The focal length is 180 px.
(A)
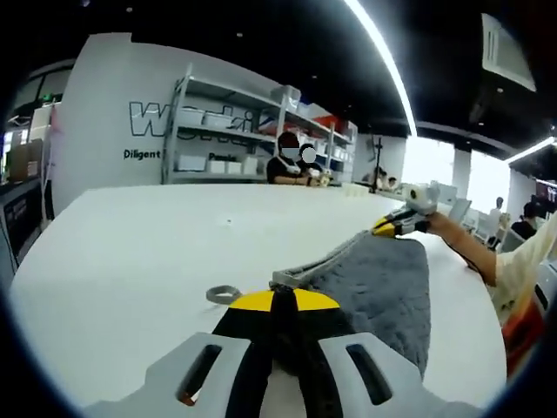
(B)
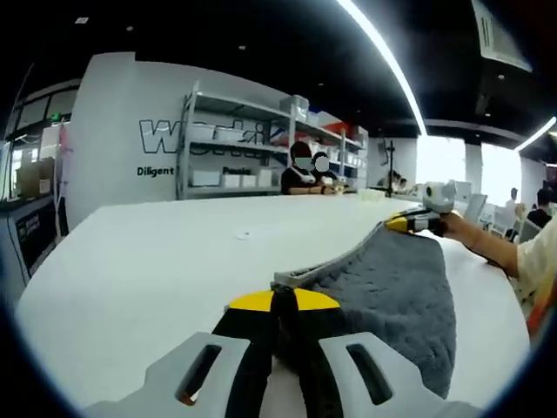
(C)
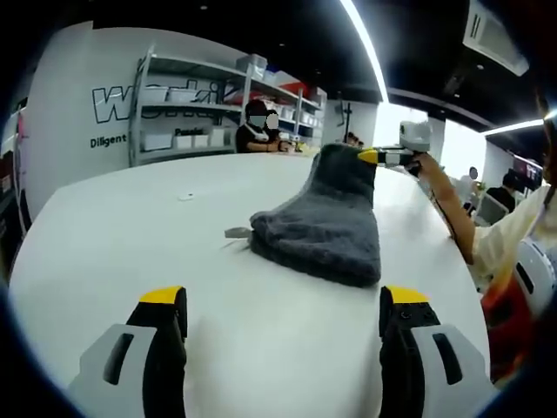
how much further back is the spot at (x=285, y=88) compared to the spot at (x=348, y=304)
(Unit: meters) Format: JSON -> {"result_m": 3.68}
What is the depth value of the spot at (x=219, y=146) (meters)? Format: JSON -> {"result_m": 2.38}
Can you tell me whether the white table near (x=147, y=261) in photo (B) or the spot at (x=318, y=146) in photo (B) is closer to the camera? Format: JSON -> {"result": "white table near (x=147, y=261) in photo (B)"}
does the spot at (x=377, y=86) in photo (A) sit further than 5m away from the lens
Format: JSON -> {"result": false}
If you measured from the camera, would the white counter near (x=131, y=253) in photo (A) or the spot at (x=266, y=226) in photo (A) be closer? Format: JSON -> {"result": "white counter near (x=131, y=253) in photo (A)"}
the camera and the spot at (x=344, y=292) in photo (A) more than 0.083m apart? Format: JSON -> {"result": true}
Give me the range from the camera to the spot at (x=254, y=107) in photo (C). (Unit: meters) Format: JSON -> {"result_m": 1.61}
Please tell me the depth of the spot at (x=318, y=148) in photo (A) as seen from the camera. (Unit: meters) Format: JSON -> {"result_m": 3.54}
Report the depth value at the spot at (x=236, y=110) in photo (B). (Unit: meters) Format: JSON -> {"result_m": 2.31}
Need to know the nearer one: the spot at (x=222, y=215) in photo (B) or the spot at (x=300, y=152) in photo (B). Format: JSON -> {"result": "spot at (x=222, y=215) in photo (B)"}
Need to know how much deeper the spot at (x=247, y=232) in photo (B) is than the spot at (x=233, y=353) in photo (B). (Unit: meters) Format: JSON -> {"result_m": 0.38}
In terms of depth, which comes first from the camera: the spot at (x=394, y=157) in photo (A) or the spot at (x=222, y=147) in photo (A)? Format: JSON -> {"result": "spot at (x=222, y=147) in photo (A)"}
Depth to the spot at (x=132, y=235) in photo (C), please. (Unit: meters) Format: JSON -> {"result_m": 0.21}
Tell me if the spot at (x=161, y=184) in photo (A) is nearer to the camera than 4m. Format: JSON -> {"result": true}
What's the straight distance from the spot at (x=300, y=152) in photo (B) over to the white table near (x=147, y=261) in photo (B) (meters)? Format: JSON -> {"result_m": 1.76}
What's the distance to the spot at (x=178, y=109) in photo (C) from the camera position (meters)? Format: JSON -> {"result_m": 2.03}
